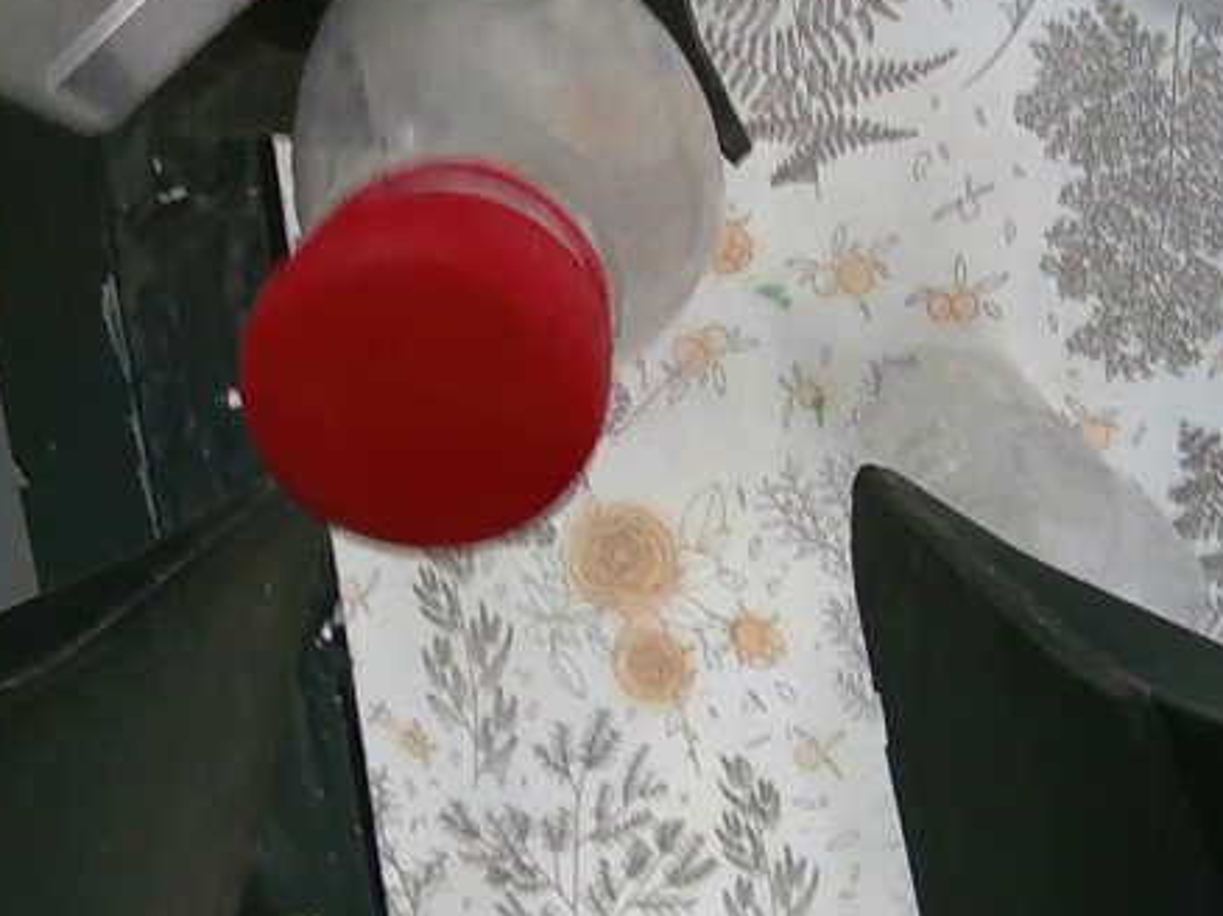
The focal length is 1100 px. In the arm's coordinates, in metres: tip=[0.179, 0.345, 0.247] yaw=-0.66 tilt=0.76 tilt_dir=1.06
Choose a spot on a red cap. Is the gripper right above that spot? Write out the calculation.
Red cap: at (428, 344)
Where the gripper would land: (688, 325)
Offset right in the image ≈ -0.003 m
Offset up in the image ≈ 0.027 m
Image right, in the arm's axes = (cos(yaw), sin(yaw)) = (cos(-0.66), sin(-0.66)) = (0.790, -0.613)
Image up, in the arm's axes = (-sin(yaw), cos(yaw)) = (0.613, 0.790)
Move = offset right × image right + offset up × image up = -0.003 × (0.790, -0.613) + 0.027 × (0.613, 0.790) = (0.014, 0.023) m
New position = tip + move = (0.179, 0.345) + (0.014, 0.023) = (0.193, 0.368) m
Distance to move = √(0.014² + 0.023²) = 0.027 m
Lined up (within 0.02 m)? 0.027 ≥ 0.02, so no
